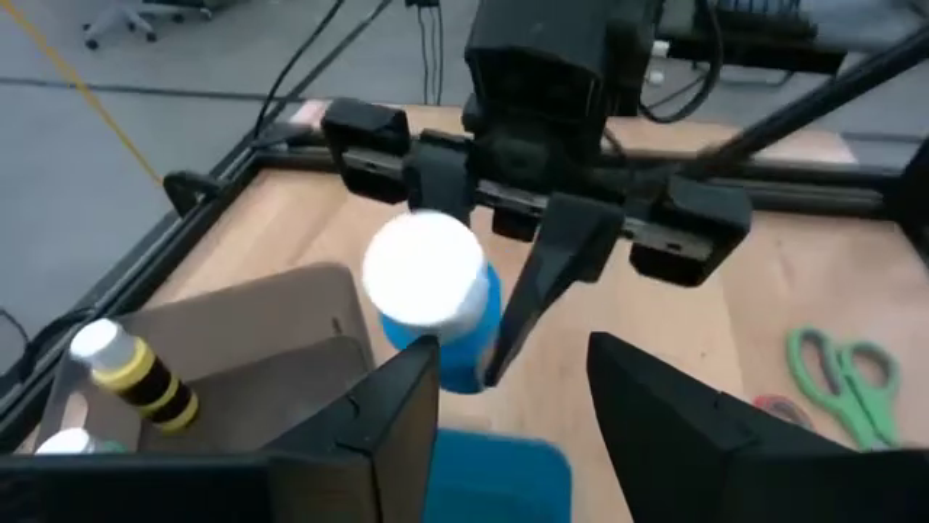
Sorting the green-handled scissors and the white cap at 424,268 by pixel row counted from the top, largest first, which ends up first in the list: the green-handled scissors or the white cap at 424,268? the green-handled scissors
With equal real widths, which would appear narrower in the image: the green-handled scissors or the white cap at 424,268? the green-handled scissors
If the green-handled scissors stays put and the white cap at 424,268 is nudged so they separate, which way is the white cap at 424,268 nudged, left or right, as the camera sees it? left
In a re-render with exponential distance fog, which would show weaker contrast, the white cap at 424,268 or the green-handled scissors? the green-handled scissors
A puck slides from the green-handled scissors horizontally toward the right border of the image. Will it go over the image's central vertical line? no
